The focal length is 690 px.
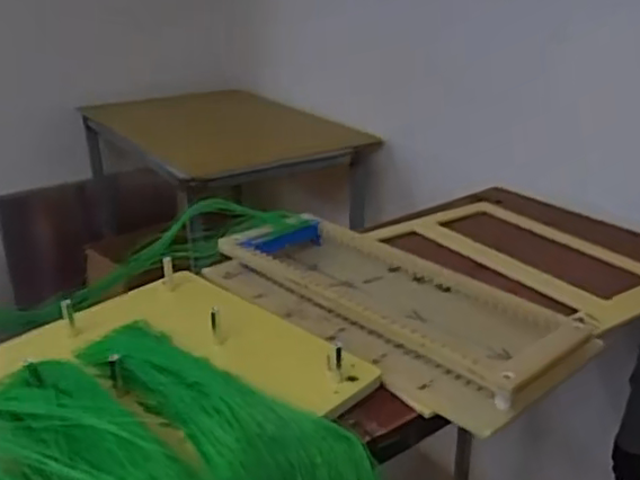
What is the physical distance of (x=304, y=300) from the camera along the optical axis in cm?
61.2

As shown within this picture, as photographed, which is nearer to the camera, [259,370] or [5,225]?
[259,370]

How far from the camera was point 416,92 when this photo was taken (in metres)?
1.094

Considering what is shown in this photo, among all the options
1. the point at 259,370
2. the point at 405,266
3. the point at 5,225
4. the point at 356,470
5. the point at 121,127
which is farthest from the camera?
the point at 5,225

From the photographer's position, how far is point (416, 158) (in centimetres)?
117.4

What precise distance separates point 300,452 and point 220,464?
0.176 ft

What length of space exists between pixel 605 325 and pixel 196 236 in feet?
1.336

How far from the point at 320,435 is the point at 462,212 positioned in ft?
1.436

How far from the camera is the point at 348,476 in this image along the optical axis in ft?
1.467

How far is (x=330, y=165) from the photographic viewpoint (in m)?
1.098

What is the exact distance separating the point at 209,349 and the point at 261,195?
644mm

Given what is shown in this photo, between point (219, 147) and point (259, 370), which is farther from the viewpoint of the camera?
point (219, 147)

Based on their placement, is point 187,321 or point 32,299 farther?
point 32,299

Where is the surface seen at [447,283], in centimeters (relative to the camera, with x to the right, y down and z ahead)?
(11.6, 3.9, 61.6)

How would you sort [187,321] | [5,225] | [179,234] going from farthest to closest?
[5,225] > [179,234] > [187,321]

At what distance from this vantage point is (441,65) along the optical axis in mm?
1056

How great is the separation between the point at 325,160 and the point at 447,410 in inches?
25.56

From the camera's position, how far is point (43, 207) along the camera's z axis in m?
1.337

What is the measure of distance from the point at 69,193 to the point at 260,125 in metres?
0.422

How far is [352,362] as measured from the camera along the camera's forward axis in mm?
524

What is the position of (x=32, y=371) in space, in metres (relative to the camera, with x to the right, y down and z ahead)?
(-0.192, 0.088, 0.469)

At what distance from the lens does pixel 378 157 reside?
117.8 cm

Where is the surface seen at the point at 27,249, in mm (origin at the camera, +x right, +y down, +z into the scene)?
(-560, 18, 1345)
